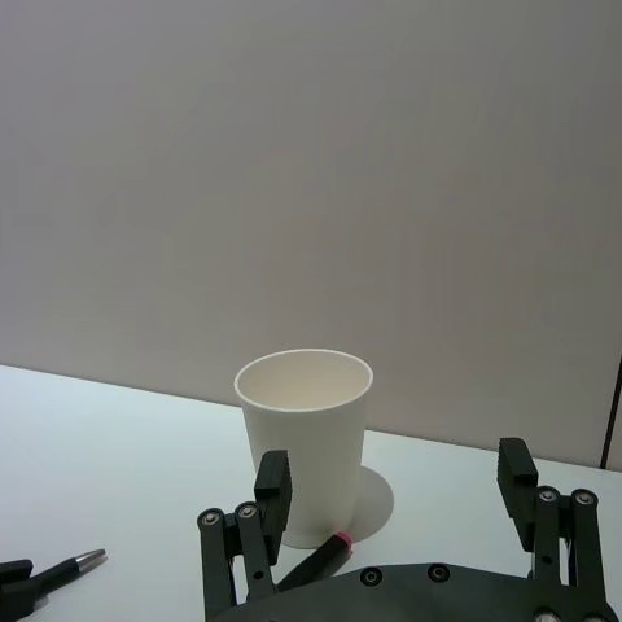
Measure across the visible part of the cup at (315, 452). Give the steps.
Physical span ≈ 12.9 cm
Opposite edges: (298, 349), (329, 535)
Span in pixels = √((329 - 298)² + (535 - 349)²) = 189 px
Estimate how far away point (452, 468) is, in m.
0.433
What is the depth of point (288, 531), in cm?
34.8
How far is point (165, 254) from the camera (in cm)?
48.6
